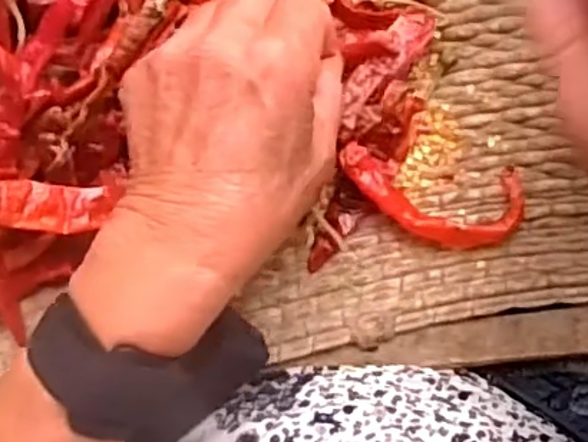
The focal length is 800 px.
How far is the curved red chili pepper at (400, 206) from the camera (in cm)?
36.1
